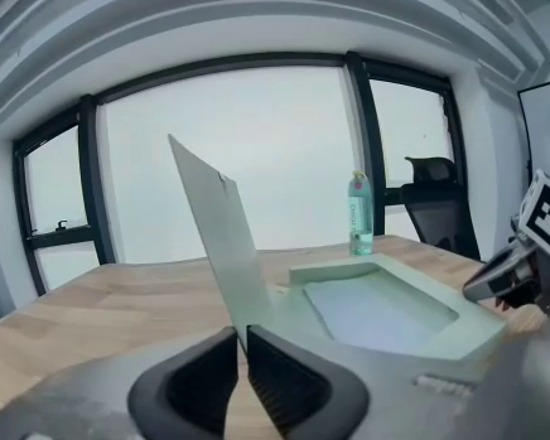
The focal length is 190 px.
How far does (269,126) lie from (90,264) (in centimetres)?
145.6

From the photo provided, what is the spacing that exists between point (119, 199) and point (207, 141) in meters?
0.660

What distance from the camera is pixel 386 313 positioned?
0.957ft

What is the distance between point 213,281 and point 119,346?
0.301m

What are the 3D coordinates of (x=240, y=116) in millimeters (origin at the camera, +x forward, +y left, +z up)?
(967, 174, 575)

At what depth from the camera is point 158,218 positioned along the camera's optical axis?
3.192 ft

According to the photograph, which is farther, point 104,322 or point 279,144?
point 279,144

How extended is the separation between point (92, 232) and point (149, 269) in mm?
655

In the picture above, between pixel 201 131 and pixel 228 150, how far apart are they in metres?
0.194

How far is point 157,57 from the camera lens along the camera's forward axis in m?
0.694

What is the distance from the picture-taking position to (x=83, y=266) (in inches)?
34.44

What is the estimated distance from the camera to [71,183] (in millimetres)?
808

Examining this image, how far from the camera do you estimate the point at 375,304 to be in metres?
0.322

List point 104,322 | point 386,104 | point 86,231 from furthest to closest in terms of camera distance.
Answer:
1. point 386,104
2. point 86,231
3. point 104,322

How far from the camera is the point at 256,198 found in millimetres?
1037

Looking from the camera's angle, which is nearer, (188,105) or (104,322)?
(104,322)

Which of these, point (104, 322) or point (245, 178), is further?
point (245, 178)

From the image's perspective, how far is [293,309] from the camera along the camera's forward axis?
13.54 inches

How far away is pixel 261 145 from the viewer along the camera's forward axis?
1.004 metres

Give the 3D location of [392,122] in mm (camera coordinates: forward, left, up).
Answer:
(1071, -755, 600)

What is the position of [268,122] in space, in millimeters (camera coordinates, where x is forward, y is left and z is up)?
(993, 24, 536)

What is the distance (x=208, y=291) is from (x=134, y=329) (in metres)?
0.200

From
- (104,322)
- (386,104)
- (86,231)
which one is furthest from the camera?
(386,104)
